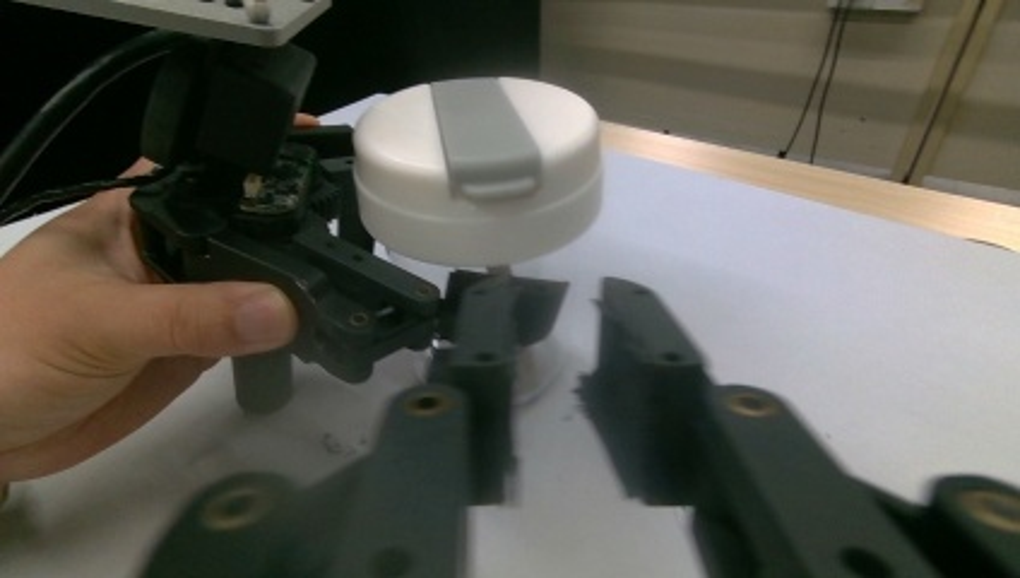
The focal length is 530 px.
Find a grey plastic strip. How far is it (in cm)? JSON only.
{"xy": [489, 150], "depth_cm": 14.0}
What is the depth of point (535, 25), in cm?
142.9
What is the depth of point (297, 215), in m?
0.155
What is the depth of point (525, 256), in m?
0.149
